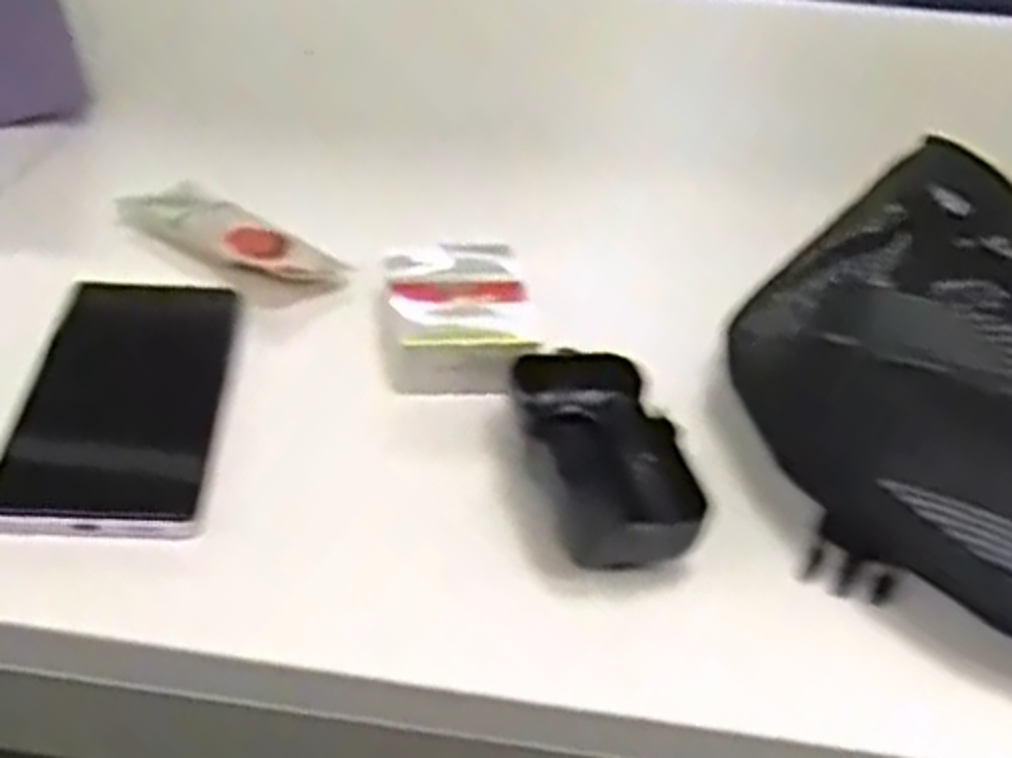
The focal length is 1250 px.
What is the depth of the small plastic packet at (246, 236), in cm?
59.5
